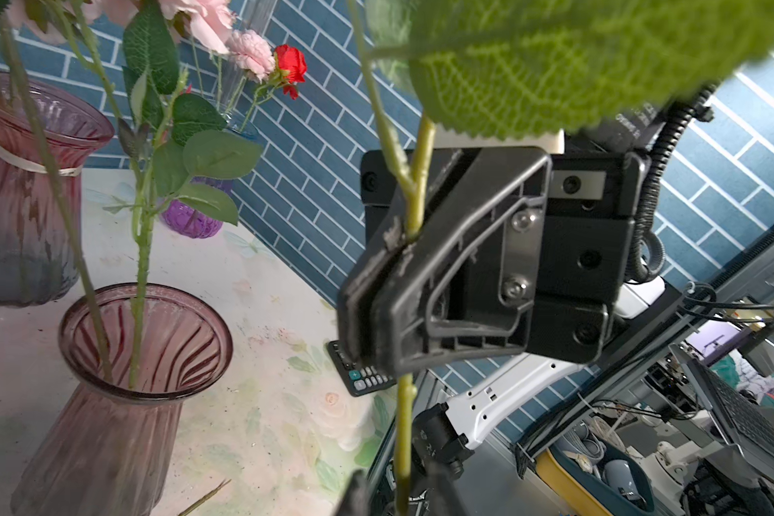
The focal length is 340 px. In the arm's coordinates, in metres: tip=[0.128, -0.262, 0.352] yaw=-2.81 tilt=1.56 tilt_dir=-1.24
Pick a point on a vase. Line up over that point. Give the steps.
Vase: at (91, 483)
Spot straight below the gripper: below the image
Gap right in the image ≈ -0.100 m
Gap up in the image ≈ 0.109 m
Image right, in the arm's axes = (cos(yaw), sin(yaw)) = (cos(-2.81), sin(-2.81)) = (-0.946, -0.326)
Image up, in the arm's axes = (-sin(yaw), cos(yaw)) = (0.326, -0.946)
Move = gap right × image right + gap up × image up = -0.100 × (-0.946, -0.326) + 0.109 × (0.326, -0.946) = (0.130, -0.071) m
Goal = tip + move = (0.128, -0.262) + (0.130, -0.071) = (0.258, -0.333) m
Distance to move = √(0.130² + (-0.071)²) = 0.148 m
Already lined up (within 0.02 m)? 0.148 ≥ 0.02, so no
